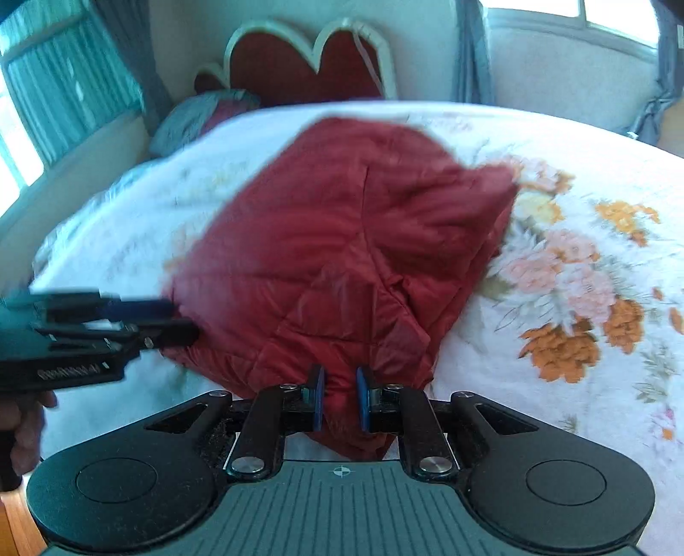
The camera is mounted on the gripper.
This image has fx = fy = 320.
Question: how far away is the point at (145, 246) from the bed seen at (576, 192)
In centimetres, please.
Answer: 53.2 centimetres

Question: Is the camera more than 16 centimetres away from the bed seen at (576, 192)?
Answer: yes

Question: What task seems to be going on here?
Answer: A gripper seems to be folding or handling a piece of clothing.

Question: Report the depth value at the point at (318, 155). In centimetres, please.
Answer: 24.3 centimetres

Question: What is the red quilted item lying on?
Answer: A bed with a floral sheet

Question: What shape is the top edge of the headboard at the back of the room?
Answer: It has rounded humps with a dip between them, like the top of a heart.

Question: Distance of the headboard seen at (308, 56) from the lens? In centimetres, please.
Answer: 120.7 centimetres

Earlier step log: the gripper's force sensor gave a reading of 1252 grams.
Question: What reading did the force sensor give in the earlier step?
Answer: The force sensor gave a reading of 1252 grams.

